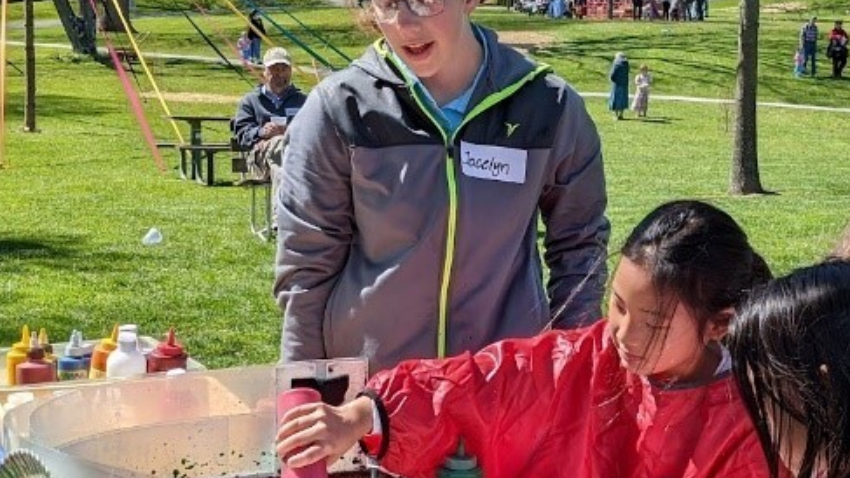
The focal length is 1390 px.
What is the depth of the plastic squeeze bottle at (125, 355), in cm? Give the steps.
Opposite edges: (125, 324), (125, 378)
True span ≈ 12.6 cm
Apparent span = 378 − 324 = 54 px
Depth = focal length × true span / apparent span = 1390 × 12.6 / 54 = 324.3 cm
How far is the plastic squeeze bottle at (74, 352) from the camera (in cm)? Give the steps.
Opposite edges: (76, 330), (71, 380)
True span ≈ 12.4 cm
Apparent span = √((76 − 71)² + (380 − 330)²) = 50 px
Depth = focal length × true span / apparent span = 1390 × 12.4 / 50 = 344.7 cm
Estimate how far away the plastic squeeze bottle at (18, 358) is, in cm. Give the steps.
Opposite edges: (28, 326), (7, 383)
True span ≈ 14.5 cm
Apparent span = √((28 − 7)² + (383 − 326)²) = 61 px
Depth = focal length × true span / apparent span = 1390 × 14.5 / 61 = 330.4 cm
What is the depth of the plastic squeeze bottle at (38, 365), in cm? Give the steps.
Opposite edges: (35, 339), (35, 384)
True span ≈ 10.5 cm
Apparent span = 384 − 339 = 45 px
Depth = focal length × true span / apparent span = 1390 × 10.5 / 45 = 324.3 cm
